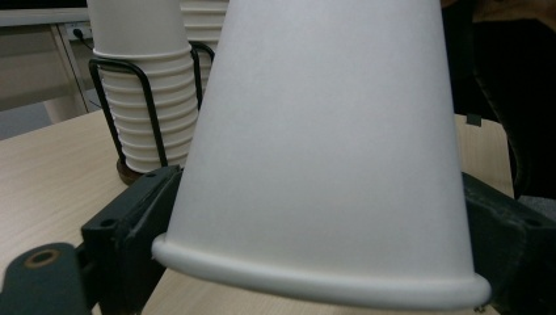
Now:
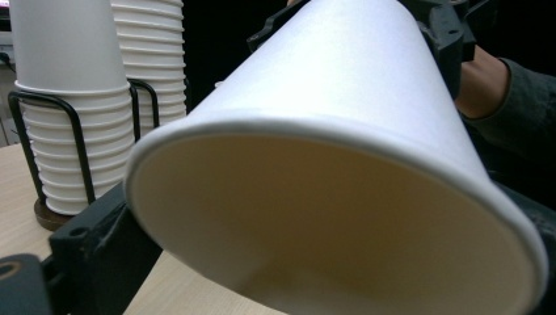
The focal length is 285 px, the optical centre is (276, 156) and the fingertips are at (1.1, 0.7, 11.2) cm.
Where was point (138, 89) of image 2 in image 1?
[199, 52]
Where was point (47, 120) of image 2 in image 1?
[122, 84]
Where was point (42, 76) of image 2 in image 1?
[115, 42]
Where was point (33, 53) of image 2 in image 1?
[107, 20]
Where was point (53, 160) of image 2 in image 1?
[129, 123]
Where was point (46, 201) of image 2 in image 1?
[125, 160]
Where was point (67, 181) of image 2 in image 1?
[142, 142]
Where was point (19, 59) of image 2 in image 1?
[95, 27]
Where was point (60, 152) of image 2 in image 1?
[135, 115]
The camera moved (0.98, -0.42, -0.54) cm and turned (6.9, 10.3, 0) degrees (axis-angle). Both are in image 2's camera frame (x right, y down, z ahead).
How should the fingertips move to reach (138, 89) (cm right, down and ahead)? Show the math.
Match in image 1: (199, 52)
Lens distortion: small
Without the rotation = (199, 52) rotated by (-6.9, -10.3, 0) degrees = (145, 84)
Parallax in x = 145 - 138 = 7 px, too small to triangulate
Depth ≈ 28.8 cm
Right of the camera ≈ -14.1 cm
Down from the camera ≈ -6.8 cm
From the fingertips = (right, down, depth) - fingertips = (-14.1, -6.8, 28.8) - (1.1, 0.7, 11.2) = (-15.2, -7.5, 17.6) cm
Between the fingers? no
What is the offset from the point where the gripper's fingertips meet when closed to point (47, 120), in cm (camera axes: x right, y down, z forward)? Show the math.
Match in image 1: (122, 84)
Lens distortion: small
Without the rotation = (122, 84) rotated by (-6.9, -10.3, 0) degrees = (53, 113)
Parallax in y = 113 - 120 = -7 px, too small to triangulate
Depth ≈ 22.1 cm
Right of the camera ≈ -18.0 cm
Down from the camera ≈ -2.9 cm
From the fingertips = (right, down, depth) - fingertips = (-18.0, -2.9, 22.1) - (1.1, 0.7, 11.2) = (-19.1, -3.6, 10.9) cm
Between the fingers? no
